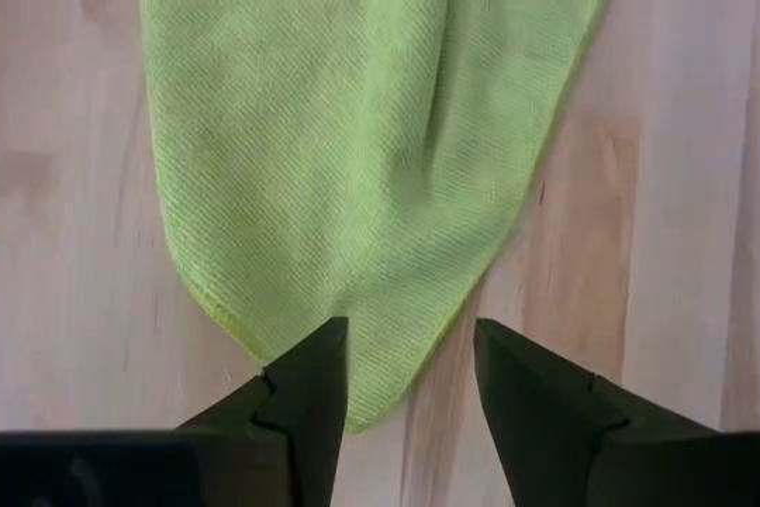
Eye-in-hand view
Measure how far the green towel at x=353, y=113 is from the gripper's fingertips. Measure in centimetres. Just the number. Answer: 10.0
